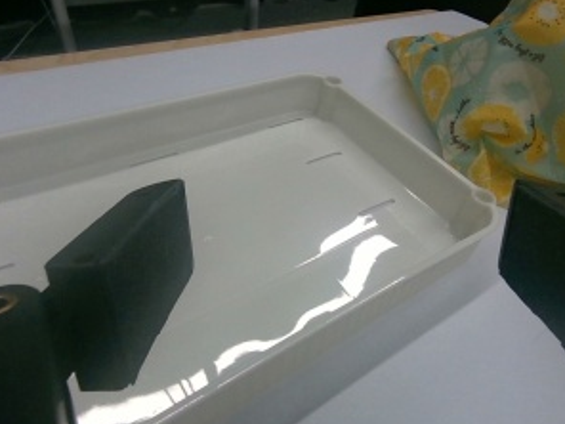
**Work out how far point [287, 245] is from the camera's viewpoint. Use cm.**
Around 26.8 centimeters

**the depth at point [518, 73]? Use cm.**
Around 30.1 centimeters

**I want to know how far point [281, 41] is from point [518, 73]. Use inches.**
Around 11.0 inches

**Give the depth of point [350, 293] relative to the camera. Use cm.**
Around 24.5 centimeters

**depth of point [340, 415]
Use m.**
Around 0.195 meters

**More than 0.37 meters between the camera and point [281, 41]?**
Yes

